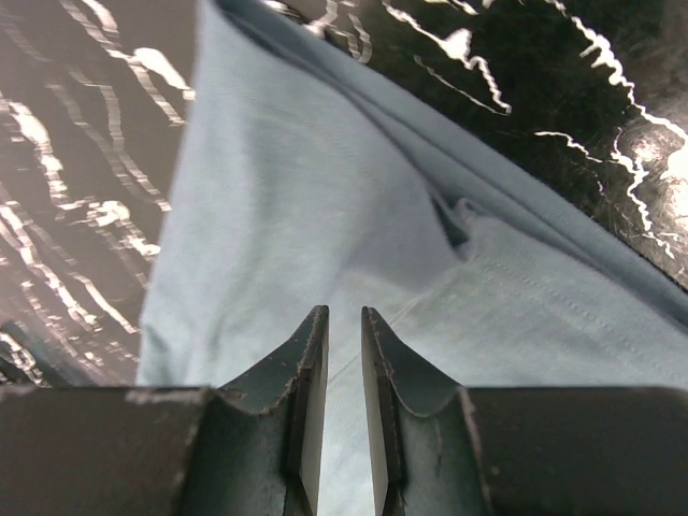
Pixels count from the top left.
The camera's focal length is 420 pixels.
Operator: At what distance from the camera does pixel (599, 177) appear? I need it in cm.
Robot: around 12.1 centimetres
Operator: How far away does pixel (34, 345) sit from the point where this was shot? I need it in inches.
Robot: around 16.6 inches
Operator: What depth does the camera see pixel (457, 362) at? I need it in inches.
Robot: around 6.9 inches
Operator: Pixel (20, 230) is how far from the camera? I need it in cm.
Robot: around 31.6 centimetres
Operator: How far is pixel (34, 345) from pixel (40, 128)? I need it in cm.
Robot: around 28.1 centimetres
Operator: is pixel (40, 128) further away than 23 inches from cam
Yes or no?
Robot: no
